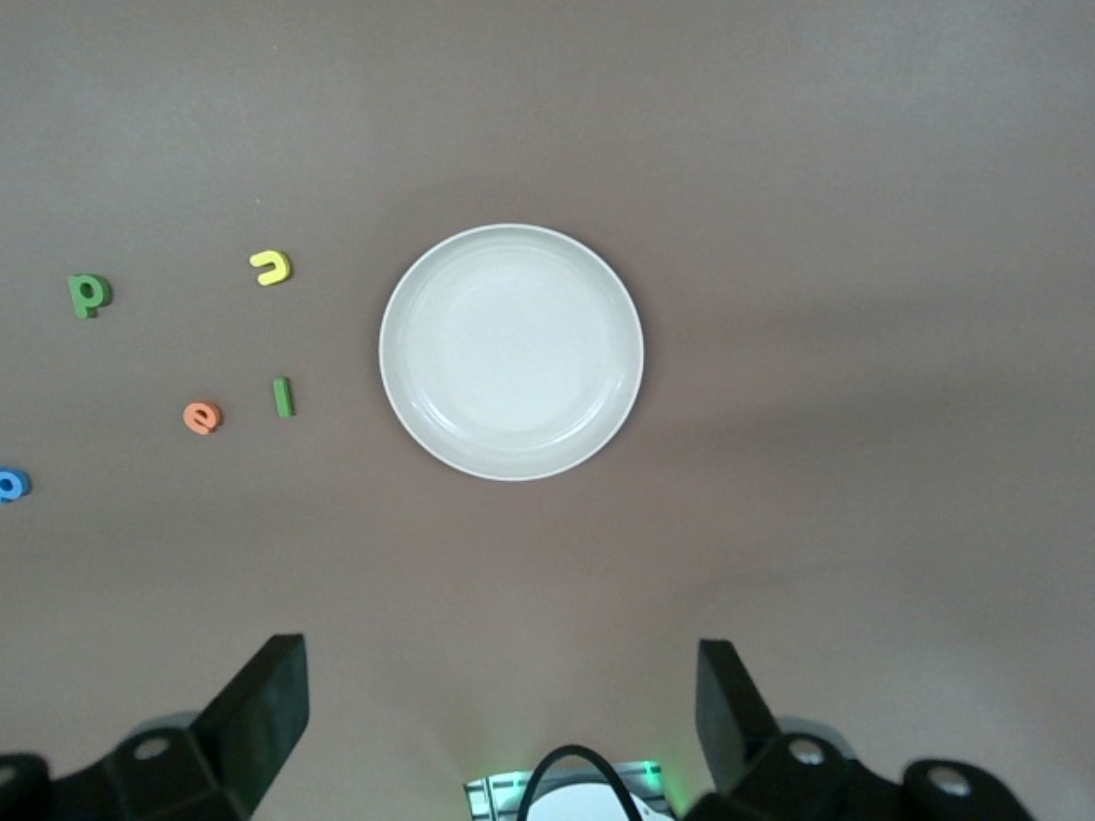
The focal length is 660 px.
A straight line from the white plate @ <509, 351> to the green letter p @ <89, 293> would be 13 inches long.
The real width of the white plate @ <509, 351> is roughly 8 inches.
